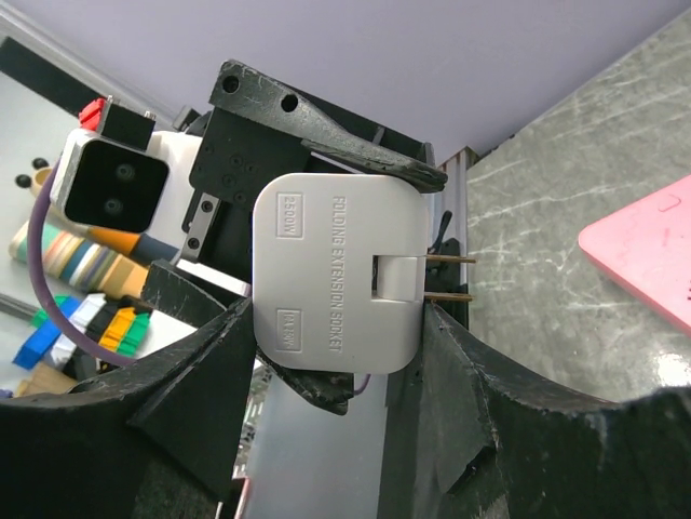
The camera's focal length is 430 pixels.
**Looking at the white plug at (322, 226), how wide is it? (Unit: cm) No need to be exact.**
My estimate is 5 centimetres.

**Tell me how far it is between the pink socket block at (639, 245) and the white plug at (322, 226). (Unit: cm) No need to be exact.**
30 centimetres or so.

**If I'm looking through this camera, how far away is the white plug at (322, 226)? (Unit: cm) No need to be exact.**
Close to 13 centimetres.

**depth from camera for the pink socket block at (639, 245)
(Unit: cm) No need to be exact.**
Roughly 32 centimetres from the viewpoint.

